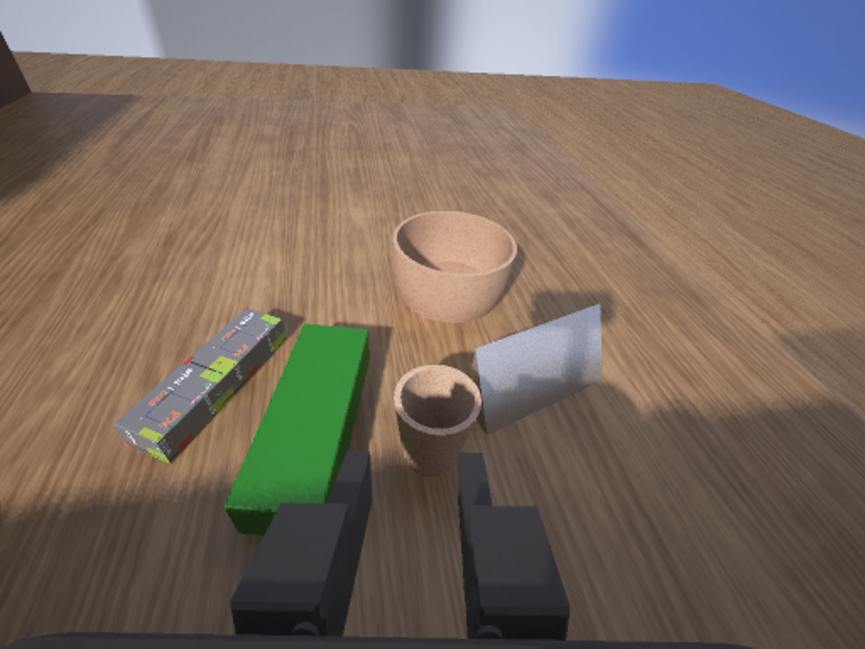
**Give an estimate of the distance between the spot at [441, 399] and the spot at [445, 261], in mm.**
238

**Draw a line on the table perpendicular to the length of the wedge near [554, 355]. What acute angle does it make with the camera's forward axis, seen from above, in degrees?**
29

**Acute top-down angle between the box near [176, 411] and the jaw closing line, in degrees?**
71

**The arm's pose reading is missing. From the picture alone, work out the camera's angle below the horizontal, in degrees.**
42

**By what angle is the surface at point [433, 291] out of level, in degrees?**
86

